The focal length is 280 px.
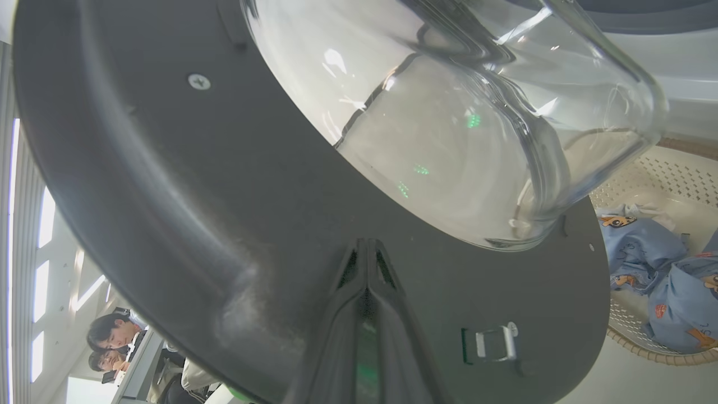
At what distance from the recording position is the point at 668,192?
1.262 feet

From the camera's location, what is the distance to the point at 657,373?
1.086 ft

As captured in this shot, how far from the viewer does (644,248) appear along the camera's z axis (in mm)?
326

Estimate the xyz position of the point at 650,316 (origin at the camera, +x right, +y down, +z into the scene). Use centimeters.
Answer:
(35.2, 14.1, 31.3)

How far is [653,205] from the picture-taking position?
401 millimetres

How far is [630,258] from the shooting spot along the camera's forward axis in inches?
13.37

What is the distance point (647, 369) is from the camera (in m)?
0.342

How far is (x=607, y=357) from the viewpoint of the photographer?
38.4cm

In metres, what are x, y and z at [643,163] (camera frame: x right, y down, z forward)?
(0.413, -0.052, 0.383)

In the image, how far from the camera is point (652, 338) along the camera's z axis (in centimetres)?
28.8

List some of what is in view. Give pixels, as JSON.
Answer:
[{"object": "latch", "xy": [493, 344]}]
